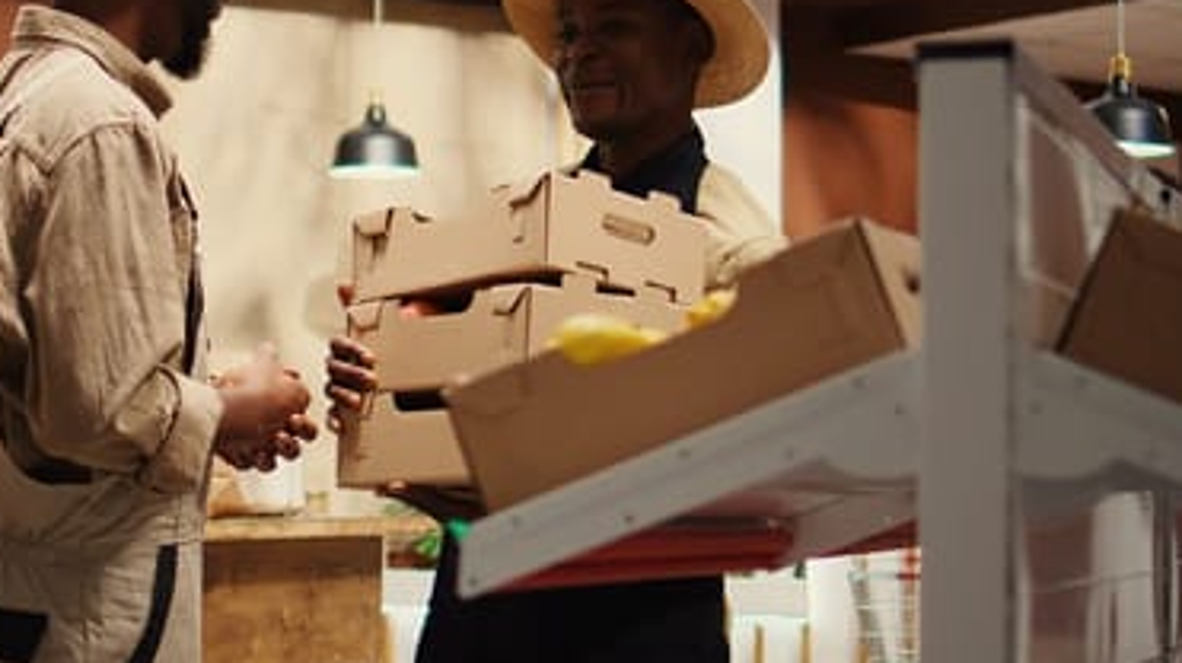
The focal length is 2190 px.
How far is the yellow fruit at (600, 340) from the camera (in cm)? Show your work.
Endpoints: (550, 340), (663, 339)
Actual size ≈ 7.1 cm
Size in the image = √((663 − 550)² + (340 − 339)²) = 113 px
Depth = focal length × actual size ÷ size in the image = 2190 × 7.1 ÷ 113 = 137.6 cm
